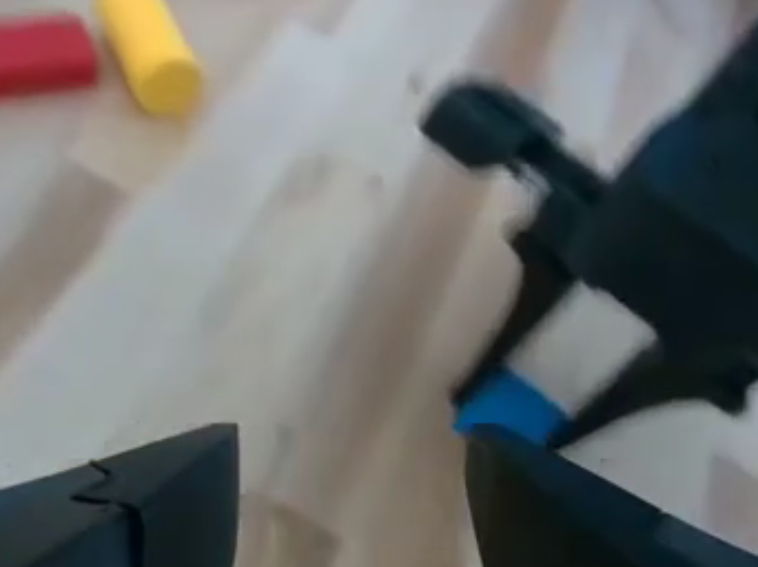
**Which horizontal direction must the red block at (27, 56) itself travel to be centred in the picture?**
right

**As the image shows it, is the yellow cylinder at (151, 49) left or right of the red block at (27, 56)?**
right

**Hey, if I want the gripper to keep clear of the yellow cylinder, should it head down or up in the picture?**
down

